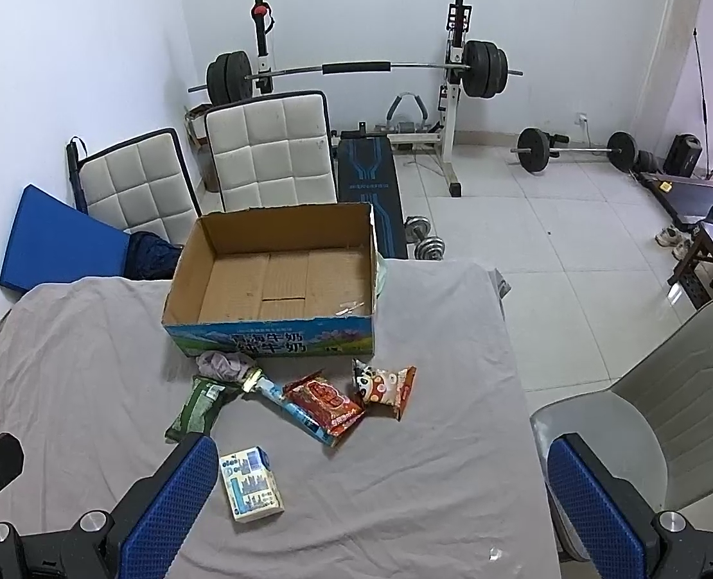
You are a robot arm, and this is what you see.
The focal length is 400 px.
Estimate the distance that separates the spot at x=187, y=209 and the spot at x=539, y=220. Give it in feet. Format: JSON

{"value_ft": 5.3}

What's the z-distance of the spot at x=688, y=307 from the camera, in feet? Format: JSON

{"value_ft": 4.8}

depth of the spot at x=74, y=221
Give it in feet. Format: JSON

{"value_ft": 3.0}

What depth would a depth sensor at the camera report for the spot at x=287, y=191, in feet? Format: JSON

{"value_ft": 4.1}

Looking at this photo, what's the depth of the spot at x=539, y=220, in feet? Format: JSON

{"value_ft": 6.1}

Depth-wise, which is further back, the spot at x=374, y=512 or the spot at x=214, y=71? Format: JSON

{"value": "spot at x=214, y=71"}

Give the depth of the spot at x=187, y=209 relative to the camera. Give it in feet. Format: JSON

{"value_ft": 3.9}

